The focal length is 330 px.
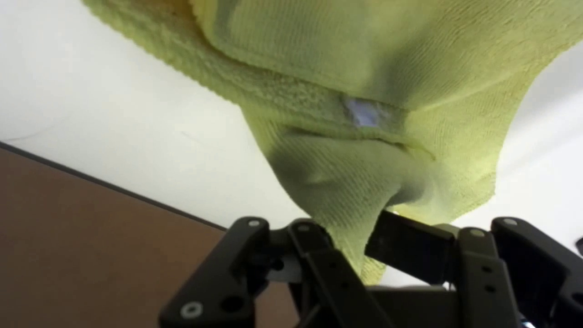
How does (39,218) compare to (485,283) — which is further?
(39,218)

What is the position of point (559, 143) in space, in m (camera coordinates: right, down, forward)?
(0.173, -0.013, 0.216)

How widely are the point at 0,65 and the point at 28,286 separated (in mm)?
135

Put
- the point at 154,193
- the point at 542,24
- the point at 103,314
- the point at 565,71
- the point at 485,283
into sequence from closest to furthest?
the point at 485,283 < the point at 542,24 < the point at 565,71 < the point at 103,314 < the point at 154,193

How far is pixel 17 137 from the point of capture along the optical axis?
241 mm

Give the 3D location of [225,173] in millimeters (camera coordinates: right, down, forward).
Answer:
(-50, 7, 256)

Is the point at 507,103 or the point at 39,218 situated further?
the point at 39,218

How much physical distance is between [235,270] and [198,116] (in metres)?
0.140

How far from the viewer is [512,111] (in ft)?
0.652

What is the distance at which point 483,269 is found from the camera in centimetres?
9.2

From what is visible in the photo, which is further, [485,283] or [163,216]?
[163,216]

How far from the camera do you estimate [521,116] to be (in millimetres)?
204

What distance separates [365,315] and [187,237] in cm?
24.1

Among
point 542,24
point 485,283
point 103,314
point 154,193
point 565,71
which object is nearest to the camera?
point 485,283

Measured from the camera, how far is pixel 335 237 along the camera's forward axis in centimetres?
12.4

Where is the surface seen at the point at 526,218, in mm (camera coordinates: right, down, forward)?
(193, 45, 273)

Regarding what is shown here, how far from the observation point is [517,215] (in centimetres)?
27.0

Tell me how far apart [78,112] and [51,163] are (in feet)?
0.213

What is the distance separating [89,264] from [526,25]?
29.8cm

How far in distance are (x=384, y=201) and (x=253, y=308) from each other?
0.245 ft

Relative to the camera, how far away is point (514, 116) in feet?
0.668

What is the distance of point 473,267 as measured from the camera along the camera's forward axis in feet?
0.303

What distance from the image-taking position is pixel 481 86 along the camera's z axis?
18.2 centimetres
